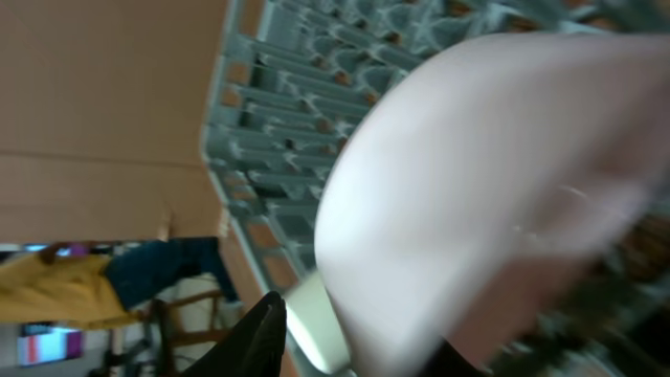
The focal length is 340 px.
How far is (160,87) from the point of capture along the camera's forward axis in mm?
494

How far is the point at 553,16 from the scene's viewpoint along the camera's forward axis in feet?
0.627

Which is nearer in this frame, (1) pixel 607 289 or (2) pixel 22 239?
(1) pixel 607 289

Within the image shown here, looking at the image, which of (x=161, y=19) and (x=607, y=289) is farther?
(x=161, y=19)

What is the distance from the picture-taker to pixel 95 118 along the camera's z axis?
1.545 ft

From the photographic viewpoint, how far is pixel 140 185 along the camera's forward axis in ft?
1.799

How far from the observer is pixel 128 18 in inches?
17.18

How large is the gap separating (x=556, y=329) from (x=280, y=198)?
0.309 meters

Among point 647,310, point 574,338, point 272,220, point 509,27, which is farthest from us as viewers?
point 272,220

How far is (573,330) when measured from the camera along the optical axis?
18.5 centimetres

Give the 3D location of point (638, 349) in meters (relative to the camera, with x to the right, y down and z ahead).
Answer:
(0.146, 0.077, 0.163)

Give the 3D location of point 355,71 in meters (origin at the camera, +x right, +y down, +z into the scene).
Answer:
(0.019, -0.114, 0.330)

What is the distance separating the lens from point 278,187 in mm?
440

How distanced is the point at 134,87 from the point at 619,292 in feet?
1.846

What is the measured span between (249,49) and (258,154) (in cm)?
13.4

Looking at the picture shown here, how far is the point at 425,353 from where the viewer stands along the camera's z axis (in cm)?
6.3

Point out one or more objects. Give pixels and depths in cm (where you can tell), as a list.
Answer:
- rack [283, 125]: 44.0 cm
- bowl [472, 199]

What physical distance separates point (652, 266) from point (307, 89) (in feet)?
1.093
